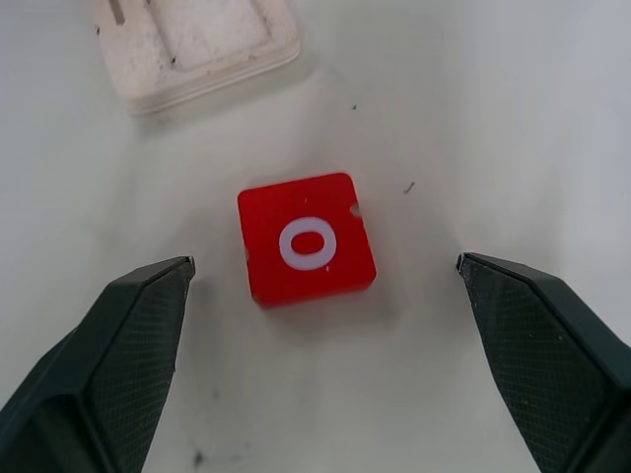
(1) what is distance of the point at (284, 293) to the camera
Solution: 0.097 m
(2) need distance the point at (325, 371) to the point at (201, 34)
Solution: 0.110 m
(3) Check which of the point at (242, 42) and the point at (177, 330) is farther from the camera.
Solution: the point at (242, 42)
